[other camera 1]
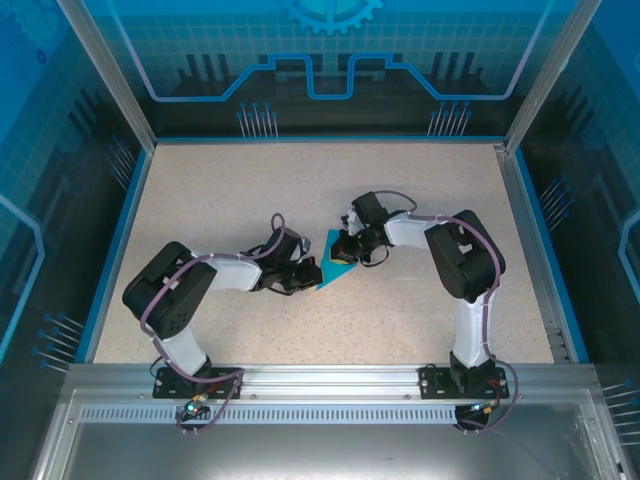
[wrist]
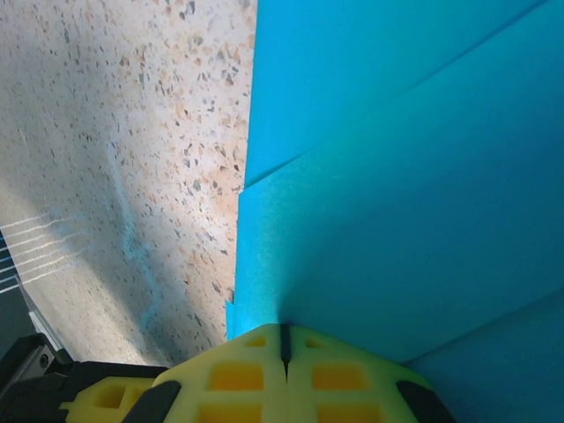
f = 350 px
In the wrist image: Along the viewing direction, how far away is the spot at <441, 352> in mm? 63
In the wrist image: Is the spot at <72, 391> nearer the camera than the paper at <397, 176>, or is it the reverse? paper at <397, 176>
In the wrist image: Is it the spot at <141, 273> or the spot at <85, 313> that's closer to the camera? spot at <141, 273>
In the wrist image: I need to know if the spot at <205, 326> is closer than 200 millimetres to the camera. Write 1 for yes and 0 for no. 1
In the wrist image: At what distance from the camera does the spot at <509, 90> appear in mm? 44
